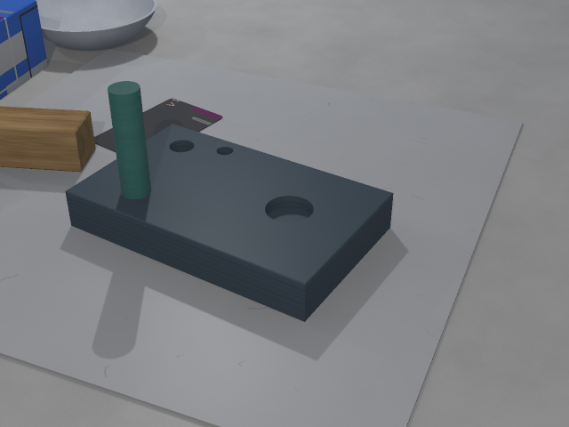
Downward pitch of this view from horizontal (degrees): 34°
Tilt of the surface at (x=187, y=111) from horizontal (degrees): 0°
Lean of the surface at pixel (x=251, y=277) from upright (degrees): 0°
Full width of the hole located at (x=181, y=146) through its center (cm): 1.6 centimeters
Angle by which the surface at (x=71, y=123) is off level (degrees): 0°
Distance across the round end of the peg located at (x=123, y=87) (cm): 1.8 centimeters
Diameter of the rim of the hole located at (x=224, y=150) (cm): 1.1 centimeters
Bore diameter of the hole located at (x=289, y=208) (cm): 2.8 centimeters
